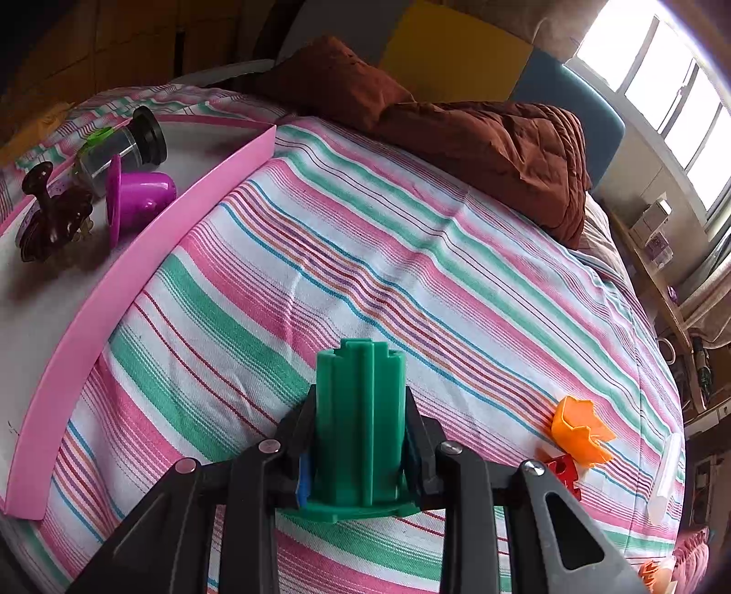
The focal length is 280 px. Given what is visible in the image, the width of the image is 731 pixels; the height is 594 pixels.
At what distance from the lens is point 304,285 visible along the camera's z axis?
146 mm

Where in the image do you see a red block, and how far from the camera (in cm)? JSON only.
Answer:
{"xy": [564, 471], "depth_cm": 12.2}

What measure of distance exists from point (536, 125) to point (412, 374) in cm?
43.2

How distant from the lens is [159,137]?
133 millimetres

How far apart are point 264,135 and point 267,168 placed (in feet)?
0.084

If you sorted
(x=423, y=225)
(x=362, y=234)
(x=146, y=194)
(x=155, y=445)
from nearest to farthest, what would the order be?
(x=155, y=445) → (x=146, y=194) → (x=362, y=234) → (x=423, y=225)

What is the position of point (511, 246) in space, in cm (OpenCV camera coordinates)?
(14.4, -6.9, 23.3)

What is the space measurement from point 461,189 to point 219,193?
235 mm

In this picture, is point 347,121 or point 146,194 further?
point 347,121

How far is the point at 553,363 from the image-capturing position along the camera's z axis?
0.577 feet

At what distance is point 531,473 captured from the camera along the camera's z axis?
61 mm

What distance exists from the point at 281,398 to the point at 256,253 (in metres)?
0.082

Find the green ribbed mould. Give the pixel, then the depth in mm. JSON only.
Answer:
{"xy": [361, 425], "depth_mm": 77}

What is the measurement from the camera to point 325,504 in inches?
3.01

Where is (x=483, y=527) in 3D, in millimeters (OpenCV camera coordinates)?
(28, 47, 45)

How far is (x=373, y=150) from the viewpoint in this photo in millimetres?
256

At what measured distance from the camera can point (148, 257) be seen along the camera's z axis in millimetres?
104

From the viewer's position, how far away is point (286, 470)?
0.071 meters

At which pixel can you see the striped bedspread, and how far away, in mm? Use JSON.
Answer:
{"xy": [365, 256], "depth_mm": 169}

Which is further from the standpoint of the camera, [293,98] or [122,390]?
[293,98]
